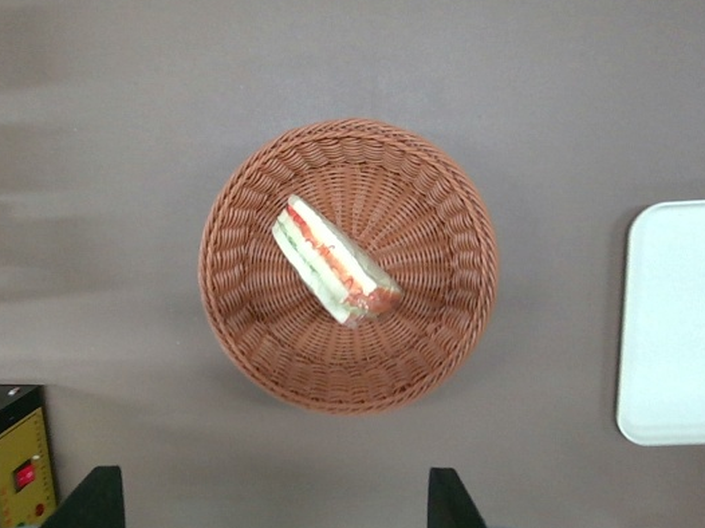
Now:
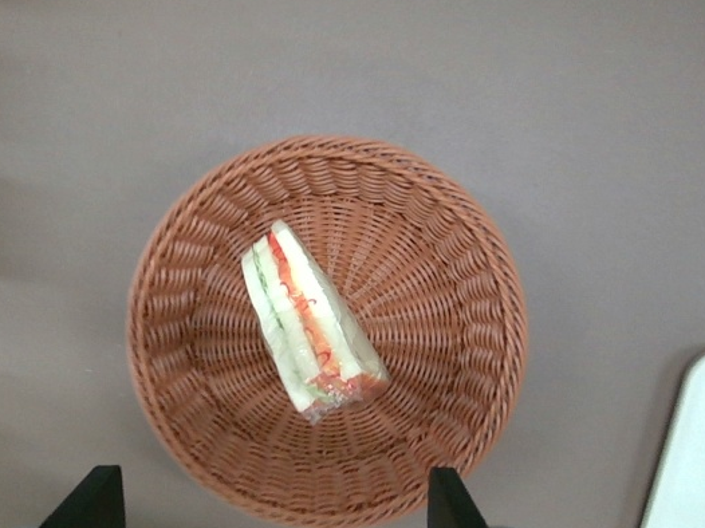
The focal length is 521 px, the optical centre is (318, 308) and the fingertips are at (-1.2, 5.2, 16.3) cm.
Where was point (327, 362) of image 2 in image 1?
[352, 285]
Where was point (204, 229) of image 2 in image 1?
[239, 216]
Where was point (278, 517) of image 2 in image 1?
[345, 411]
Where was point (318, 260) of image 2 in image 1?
[328, 217]
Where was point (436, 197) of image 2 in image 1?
[402, 149]
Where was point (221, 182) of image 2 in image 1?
[244, 178]
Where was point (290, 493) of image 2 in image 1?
[350, 392]
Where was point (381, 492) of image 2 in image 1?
[416, 374]
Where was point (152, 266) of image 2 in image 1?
[209, 251]
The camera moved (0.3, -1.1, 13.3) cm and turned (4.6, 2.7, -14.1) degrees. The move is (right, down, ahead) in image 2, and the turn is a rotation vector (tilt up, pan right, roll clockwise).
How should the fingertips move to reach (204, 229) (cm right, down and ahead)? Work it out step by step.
In image 1: (239, 216)
Lens distortion: small
Corrected for the turn = (239, 216) rotated by (-4.6, -2.7, 14.1) degrees = (235, 238)
Parallax in x = 235 - 204 = 31 px
Pixels from centre = 235 - 318 = -83 px
Depth = (focal length × move right - pixels from centre × move ahead) / parallax = (521 × 0.3 - (-83) × 13.3) / 31 = (156.3 - (-1103.9)) / 31 = 1260.2 / 31 = 40.7 cm
Right of the camera = (x - centre x) × depth / focal length = (204 - 318) × 40.7 / 521 = -8.9 cm
Down from the camera = (y - centre y) × depth / focal length = (229 - 308) × 40.7 / 521 = -6.2 cm
Offset = (right, down, depth) - fingertips = (-8.9, -6.2, 40.7) - (-1.2, 5.2, 16.3) = (-7.7, -11.4, 24.4) cm
Between the fingers? no
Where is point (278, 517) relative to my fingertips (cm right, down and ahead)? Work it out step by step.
In image 1: (345, 411)
Lens distortion: small
Corrected for the turn = (345, 411) rotated by (-4.6, -2.7, 14.1) degrees = (289, 455)
Parallax in y = 455 - 517 = -62 px
Pixels from centre = 455 - 308 = 147 px
Depth = (focal length × move down - pixels from centre × move ahead) / parallax = (521 × (-1.1) - 147 × 13.3) / (-62) = (-573.1 - 1955.1) / (-62) = -2528.2 / (-62) = 40.8 cm
Right of the camera = (x - centre x) × depth / focal length = (278 - 318) × 40.8 / 521 = -3.1 cm
Down from the camera = (y - centre y) × depth / focal length = (517 - 308) × 40.8 / 521 = 16.4 cm
Offset = (right, down, depth) - fingertips = (-3.1, 16.4, 40.8) - (-1.2, 5.2, 16.3) = (-1.9, 11.2, 24.5) cm
Between the fingers? no
